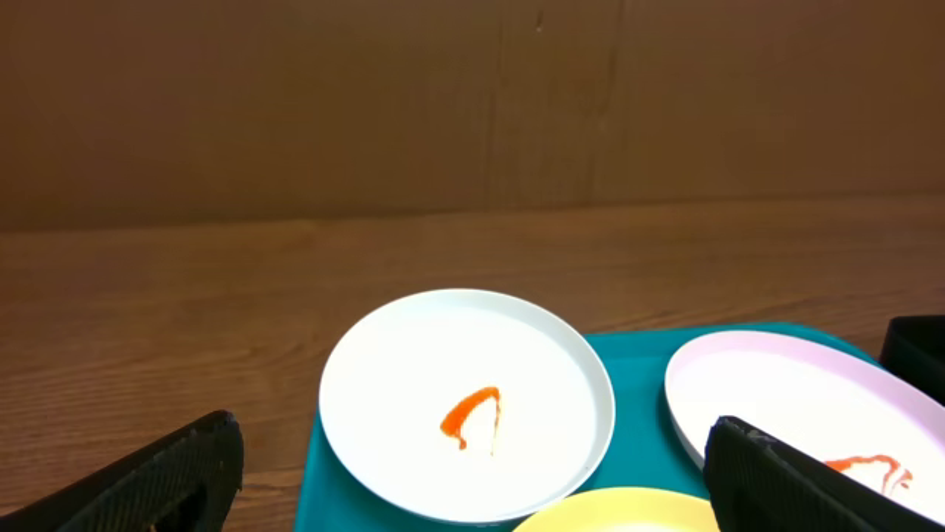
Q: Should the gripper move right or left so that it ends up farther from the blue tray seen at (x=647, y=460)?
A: left
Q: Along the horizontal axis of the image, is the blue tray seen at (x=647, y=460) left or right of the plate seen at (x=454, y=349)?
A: right
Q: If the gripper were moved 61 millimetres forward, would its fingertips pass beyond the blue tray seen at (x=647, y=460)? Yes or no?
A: no
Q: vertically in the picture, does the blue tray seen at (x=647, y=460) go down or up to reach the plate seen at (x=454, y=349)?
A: up
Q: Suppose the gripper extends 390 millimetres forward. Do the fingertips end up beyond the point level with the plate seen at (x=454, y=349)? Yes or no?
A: yes
